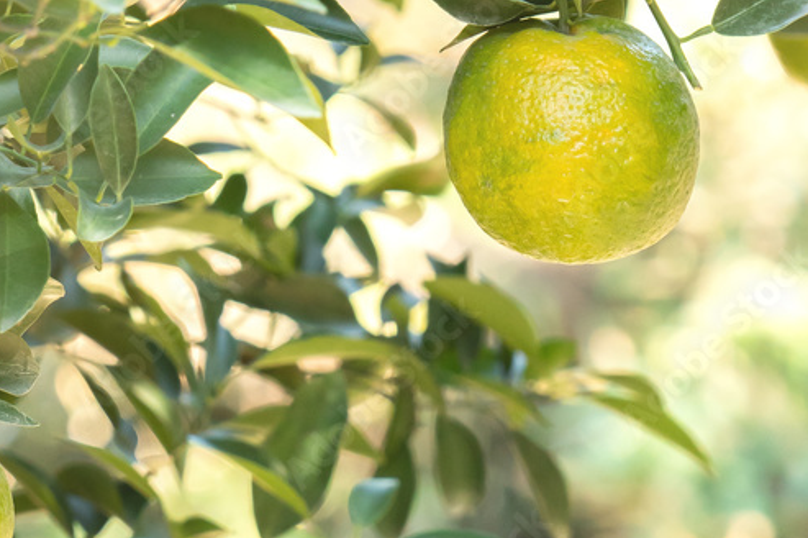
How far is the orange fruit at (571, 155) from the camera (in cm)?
101.3
